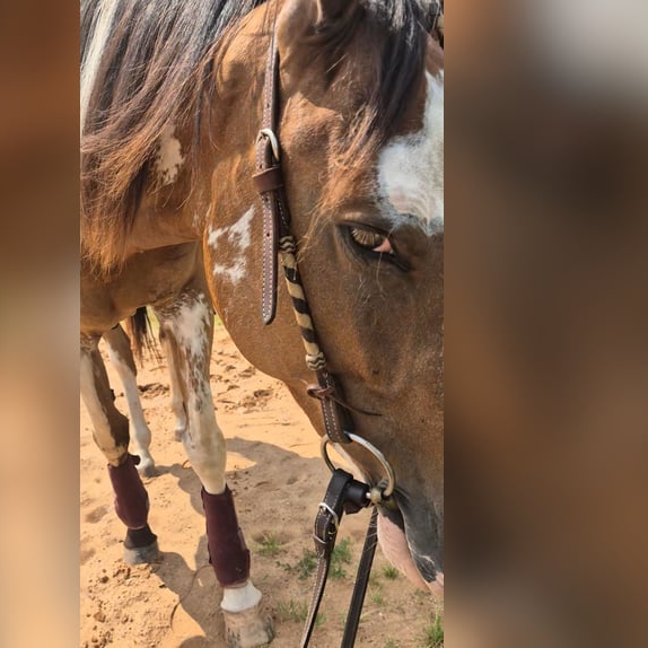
Checking: how far is the maroon leg wrap located at x=225, y=540 from my camera right now, in cm? No need to be exact.
Answer: 175
